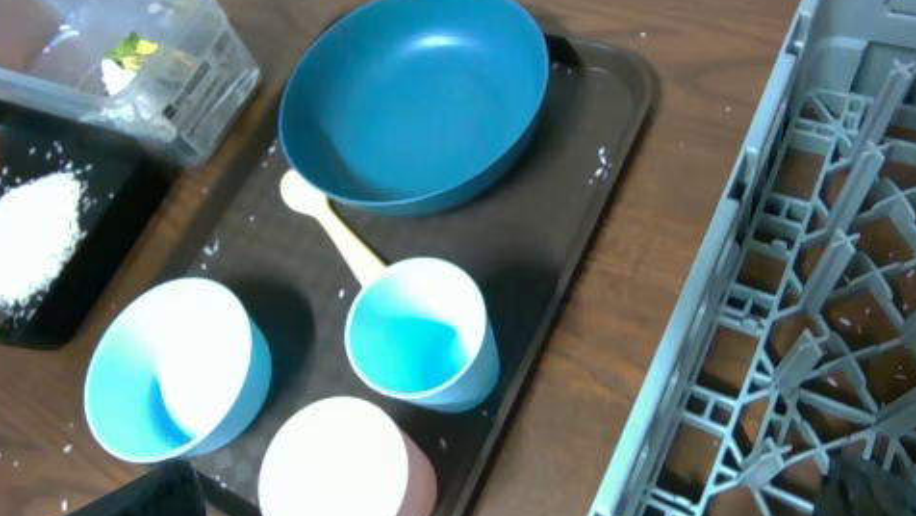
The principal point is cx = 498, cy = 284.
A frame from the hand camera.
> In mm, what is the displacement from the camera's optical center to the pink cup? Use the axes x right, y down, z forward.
(-73, 94, 303)
